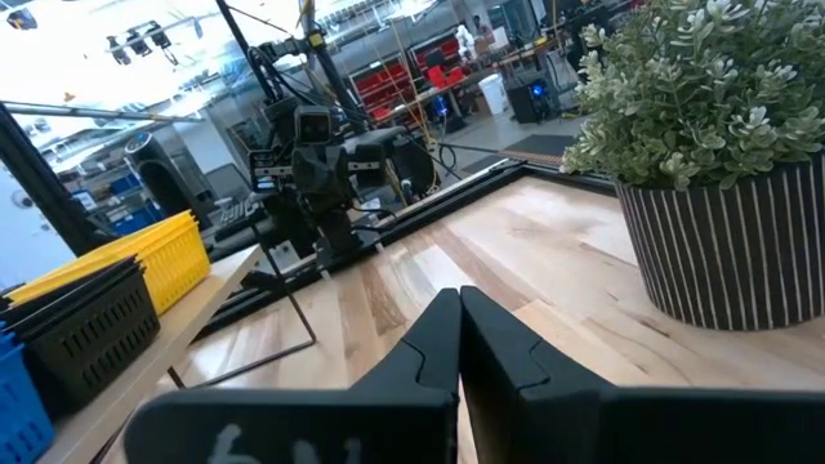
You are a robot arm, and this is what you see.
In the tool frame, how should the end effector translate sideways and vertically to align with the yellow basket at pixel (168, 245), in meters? left: 0.259 meters, down: 0.098 meters
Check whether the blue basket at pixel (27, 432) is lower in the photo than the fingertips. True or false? true
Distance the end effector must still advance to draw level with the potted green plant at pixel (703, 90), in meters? 0.160 meters
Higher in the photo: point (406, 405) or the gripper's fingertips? the gripper's fingertips
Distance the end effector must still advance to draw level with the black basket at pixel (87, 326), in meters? 0.142 meters
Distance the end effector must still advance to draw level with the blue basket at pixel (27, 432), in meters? 0.077 meters
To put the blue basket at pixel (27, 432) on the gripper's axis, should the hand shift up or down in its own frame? down
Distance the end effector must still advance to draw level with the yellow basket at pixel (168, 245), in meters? 0.285 meters
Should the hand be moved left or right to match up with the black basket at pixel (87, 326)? left
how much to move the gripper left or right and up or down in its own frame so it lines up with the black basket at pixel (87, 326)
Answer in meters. left: 0.233 meters, down: 0.099 meters
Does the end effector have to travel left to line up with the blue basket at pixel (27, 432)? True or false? true
